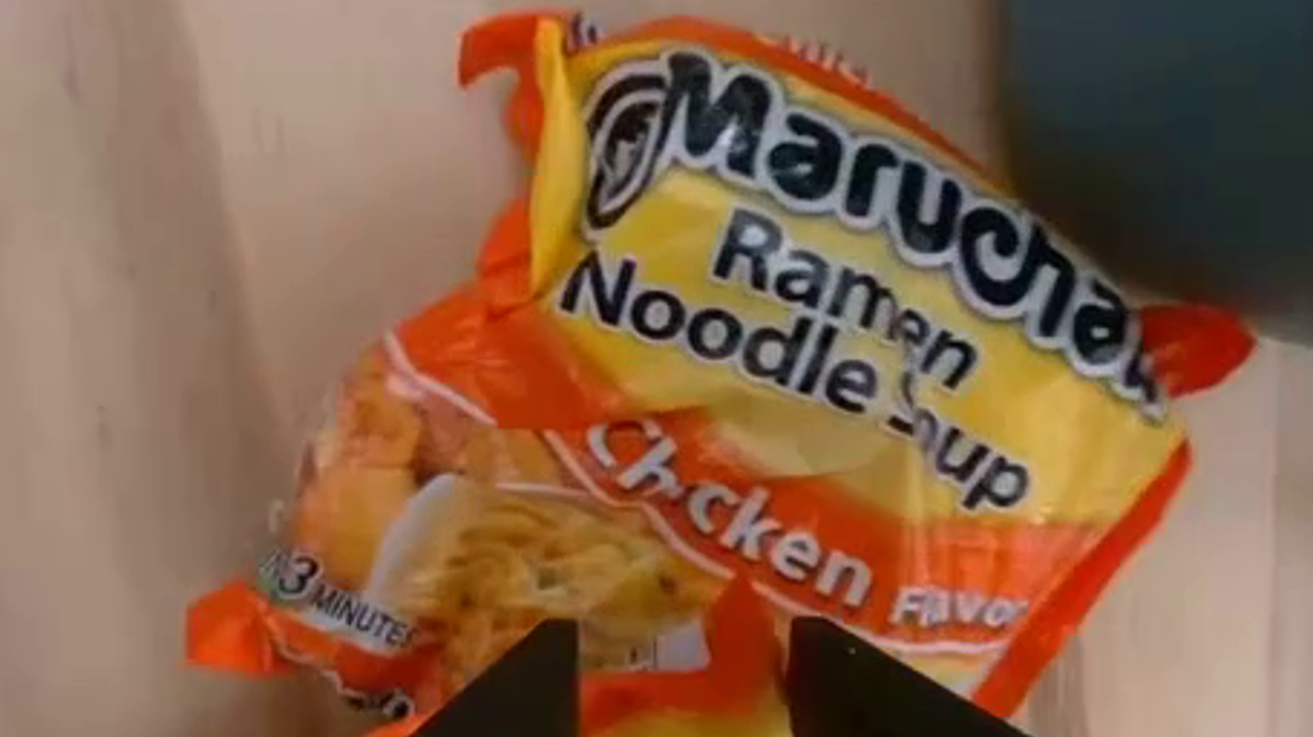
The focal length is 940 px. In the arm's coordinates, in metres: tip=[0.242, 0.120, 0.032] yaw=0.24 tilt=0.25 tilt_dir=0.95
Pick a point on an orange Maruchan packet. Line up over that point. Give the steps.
Orange Maruchan packet: pixel (781, 375)
Where the gripper would land: (650, 593)
Error right in the picture ≈ 0.016 m
Error up in the picture ≈ 0.030 m
Picture right, in the arm's axes = (cos(yaw), sin(yaw)) = (cos(0.24), sin(0.24)) = (0.971, 0.238)
Picture up, in the arm's axes = (-sin(yaw), cos(yaw)) = (-0.238, 0.971)
Move = error right × picture right + error up × picture up = 0.016 × (0.971, 0.238) + 0.030 × (-0.238, 0.971) = (0.008, 0.033) m
Goal = tip + move = (0.242, 0.120) + (0.008, 0.033) = (0.250, 0.153) m
Distance to move = √(0.008² + 0.033²) = 0.034 m
Lined up before moving (within 0.02 m)? 0.034 ≥ 0.02, so no
